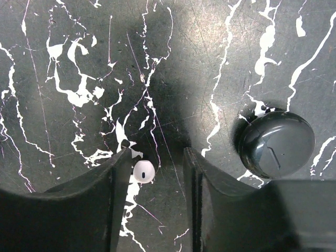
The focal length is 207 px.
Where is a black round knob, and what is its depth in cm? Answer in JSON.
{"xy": [276, 143], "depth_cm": 13.1}
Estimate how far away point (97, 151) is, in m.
0.152
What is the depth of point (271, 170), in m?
0.139
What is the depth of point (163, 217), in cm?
18.1
